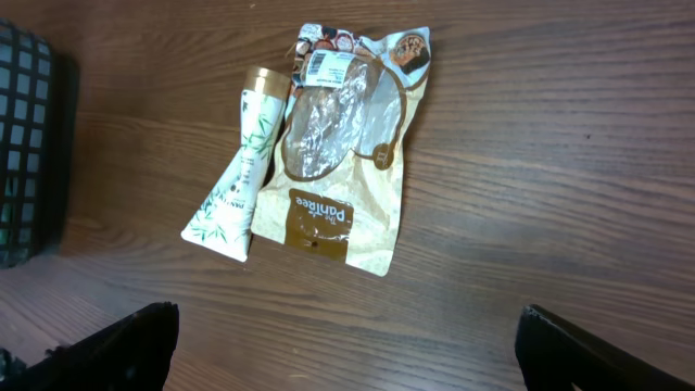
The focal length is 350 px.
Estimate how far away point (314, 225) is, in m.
0.352
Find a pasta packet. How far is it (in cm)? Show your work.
Pixel: (329, 199)
Edges: (319, 254), (365, 37)
Span in pixels = sqrt((365 - 319)^2 + (254 - 37)^2) = 222 px
Actual span ≈ 21.8 cm
Depth = focal length * actual span / span in pixels = 350 * 21.8 / 222 = 34.4 cm
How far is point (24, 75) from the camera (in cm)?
49.4
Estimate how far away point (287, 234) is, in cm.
36.8
